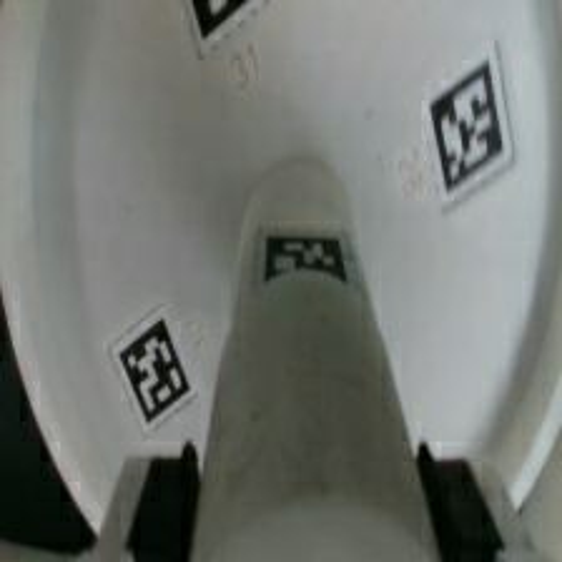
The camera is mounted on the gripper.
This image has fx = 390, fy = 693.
the spot at pixel (26,538) depth from viewpoint = 178mm.
the spot at pixel (156,520) depth from viewpoint = 80mm.
the spot at pixel (121,169) depth from viewpoint = 138mm.
the spot at pixel (111,189) depth from viewpoint = 140mm.
the spot at pixel (480,38) depth from viewpoint = 127mm.
the spot at pixel (412,229) depth from viewpoint = 141mm.
